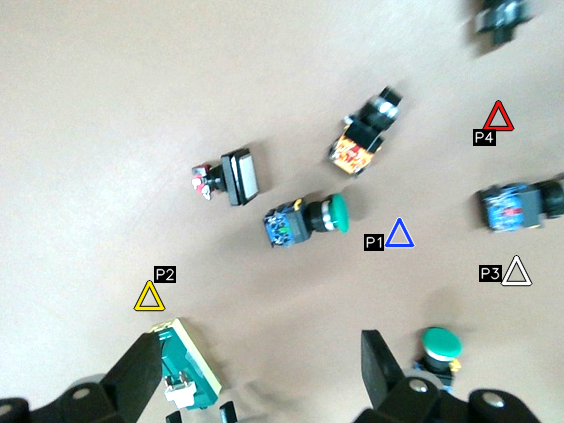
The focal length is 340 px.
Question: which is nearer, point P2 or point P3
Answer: point P3

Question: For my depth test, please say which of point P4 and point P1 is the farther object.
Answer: point P1

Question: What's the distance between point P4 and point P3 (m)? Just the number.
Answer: 0.15

